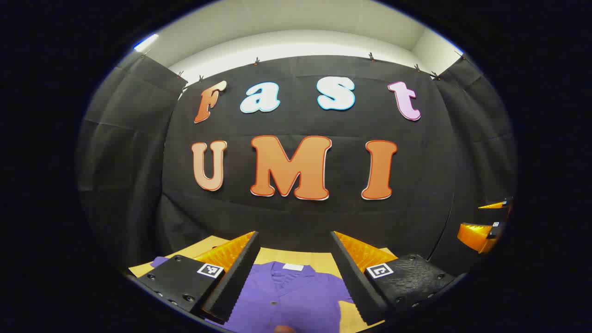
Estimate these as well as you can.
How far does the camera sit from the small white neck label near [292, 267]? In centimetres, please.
58.3 cm.
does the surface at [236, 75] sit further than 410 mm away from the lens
Yes.
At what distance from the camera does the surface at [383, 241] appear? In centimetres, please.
67.6 cm.
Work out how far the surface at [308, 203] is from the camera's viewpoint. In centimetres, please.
71.4 cm.
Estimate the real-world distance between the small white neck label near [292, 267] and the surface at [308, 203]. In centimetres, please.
38.4 cm.
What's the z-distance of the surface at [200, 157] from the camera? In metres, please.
0.823 m.
